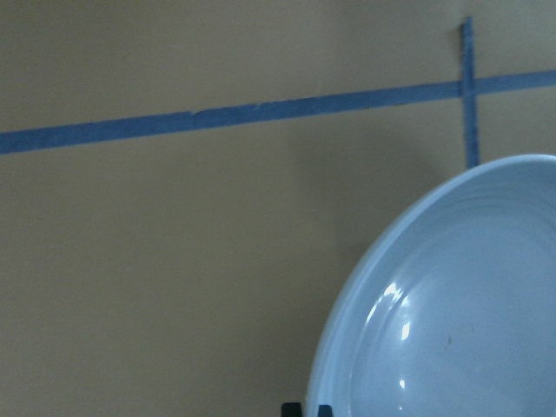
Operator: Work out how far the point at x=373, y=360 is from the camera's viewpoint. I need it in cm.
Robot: 19.1 cm
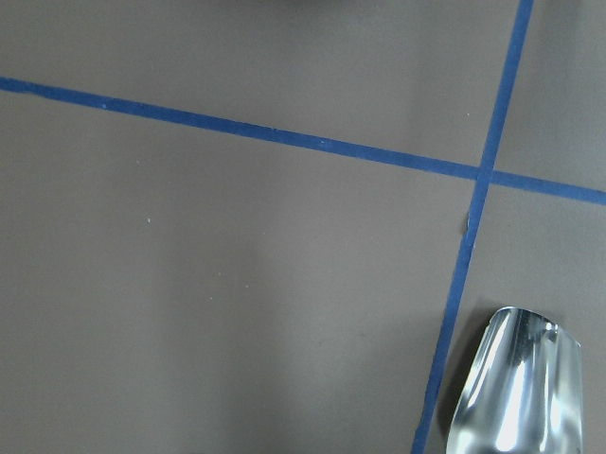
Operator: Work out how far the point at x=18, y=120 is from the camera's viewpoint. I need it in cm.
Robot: 32.5 cm
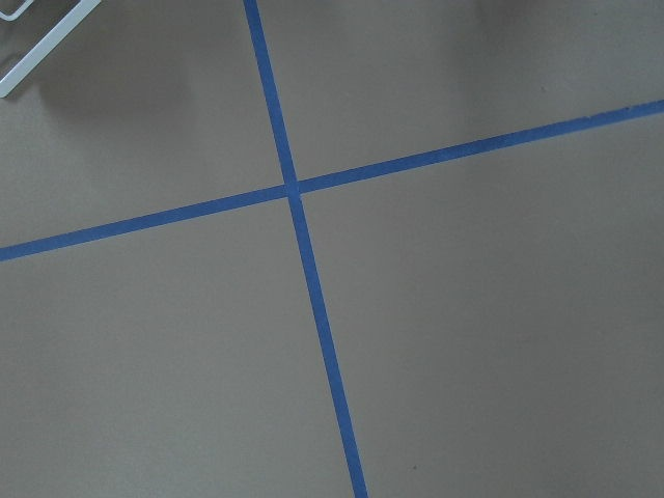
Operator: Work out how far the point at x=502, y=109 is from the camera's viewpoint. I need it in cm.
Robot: 37.1 cm
